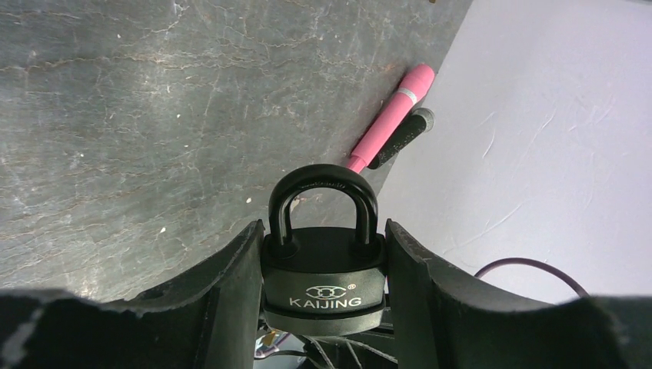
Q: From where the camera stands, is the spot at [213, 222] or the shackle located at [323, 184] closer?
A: Should be the shackle located at [323, 184].
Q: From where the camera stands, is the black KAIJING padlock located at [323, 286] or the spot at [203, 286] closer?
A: Should be the spot at [203, 286].
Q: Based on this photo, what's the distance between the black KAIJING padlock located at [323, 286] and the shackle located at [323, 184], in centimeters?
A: Estimated: 4 cm.
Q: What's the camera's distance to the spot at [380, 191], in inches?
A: Maybe 32 in.
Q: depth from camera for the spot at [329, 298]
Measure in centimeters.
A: About 14 cm from the camera.
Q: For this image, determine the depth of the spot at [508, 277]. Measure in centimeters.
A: 71 cm.
